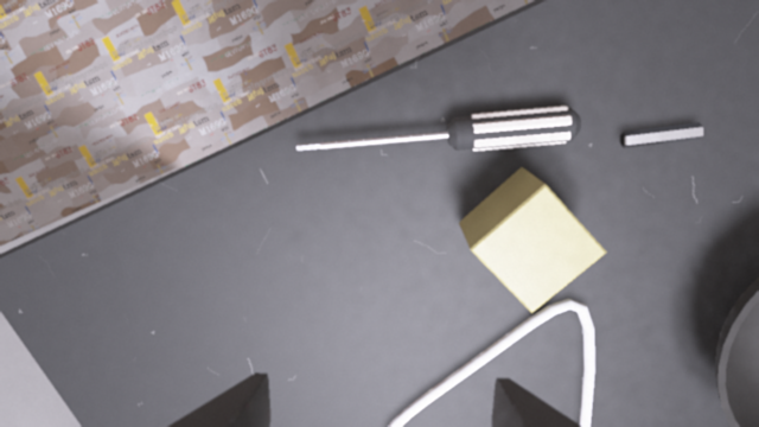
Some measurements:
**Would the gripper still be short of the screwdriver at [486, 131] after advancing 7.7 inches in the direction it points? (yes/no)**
No

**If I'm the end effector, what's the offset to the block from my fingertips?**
Relative to the jaws and in their own frame, the block is 2.1 inches right, 0.3 inches up and 3.3 inches forward.

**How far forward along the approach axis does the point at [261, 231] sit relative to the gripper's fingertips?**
The axial distance from the jaws to the point at [261, 231] is 4.7 inches.

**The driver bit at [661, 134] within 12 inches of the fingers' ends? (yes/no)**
Yes

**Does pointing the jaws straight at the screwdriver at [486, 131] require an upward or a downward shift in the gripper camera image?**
To be aimed dead at the screwdriver at [486, 131], I should move in my camera view up.

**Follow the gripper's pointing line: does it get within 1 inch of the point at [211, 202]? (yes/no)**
No

